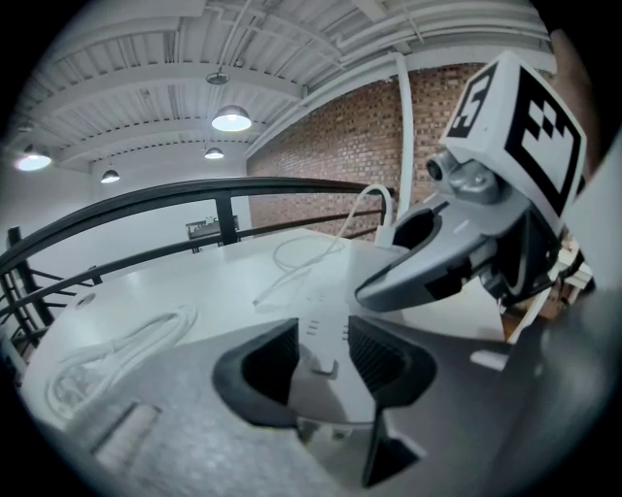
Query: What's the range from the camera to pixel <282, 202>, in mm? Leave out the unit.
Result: 3250
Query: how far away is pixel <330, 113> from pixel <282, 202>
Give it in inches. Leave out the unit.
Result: 81.5
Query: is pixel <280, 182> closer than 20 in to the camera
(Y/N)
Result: N
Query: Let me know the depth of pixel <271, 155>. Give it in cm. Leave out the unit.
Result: 319.9
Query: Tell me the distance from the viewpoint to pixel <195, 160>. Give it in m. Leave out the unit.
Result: 3.366
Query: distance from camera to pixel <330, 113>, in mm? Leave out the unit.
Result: 1713
